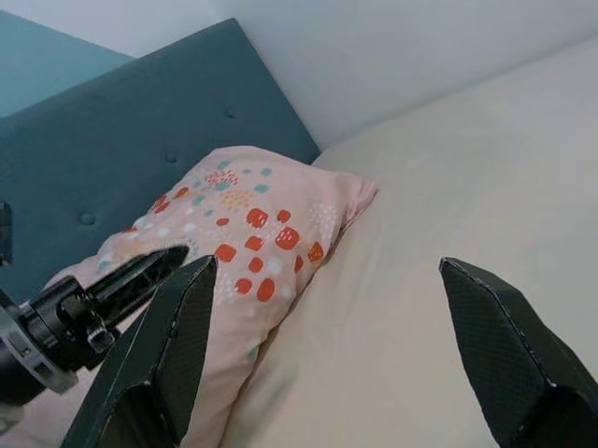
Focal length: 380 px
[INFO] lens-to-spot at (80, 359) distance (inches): 9
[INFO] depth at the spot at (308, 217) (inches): 25
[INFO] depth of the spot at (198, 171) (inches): 31
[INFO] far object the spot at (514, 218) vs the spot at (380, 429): spot at (514, 218)
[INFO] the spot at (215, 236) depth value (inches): 23
